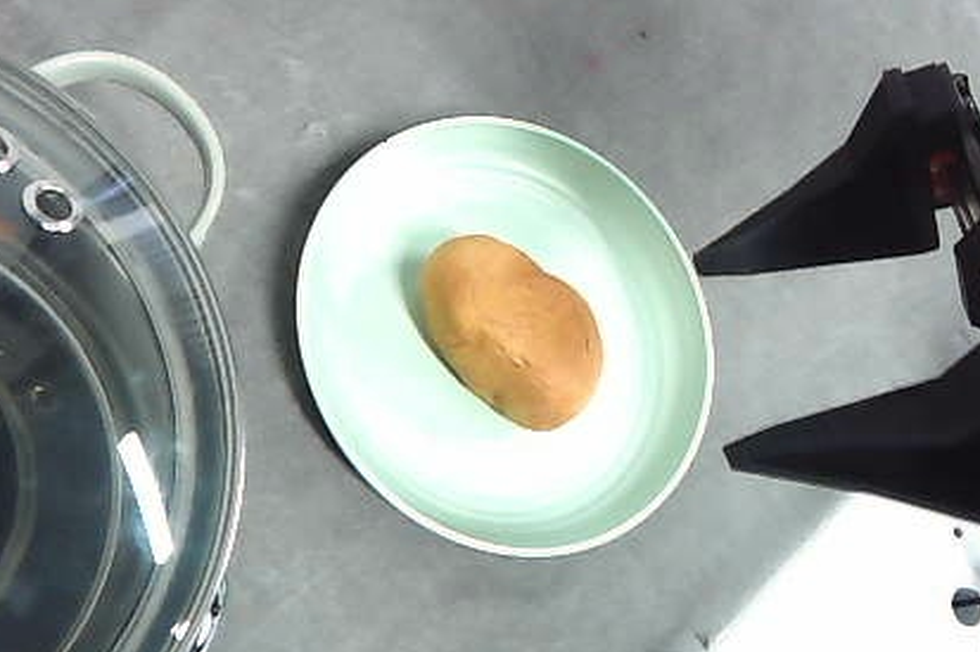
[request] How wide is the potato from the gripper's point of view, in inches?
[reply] ~2.4 inches
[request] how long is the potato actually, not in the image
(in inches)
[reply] ~3.7 inches
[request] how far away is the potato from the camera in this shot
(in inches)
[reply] ~18.3 inches
